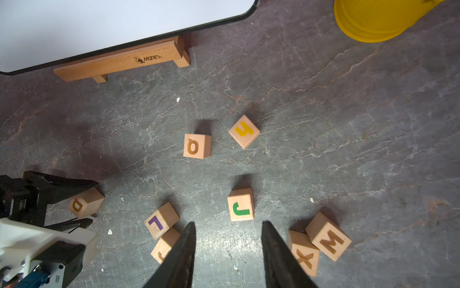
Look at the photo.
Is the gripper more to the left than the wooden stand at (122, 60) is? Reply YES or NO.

NO.

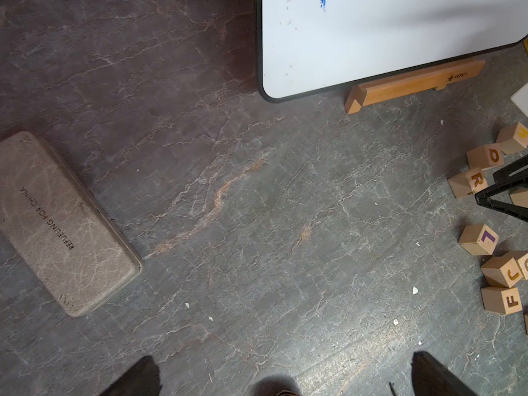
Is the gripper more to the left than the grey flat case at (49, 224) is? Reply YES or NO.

NO.

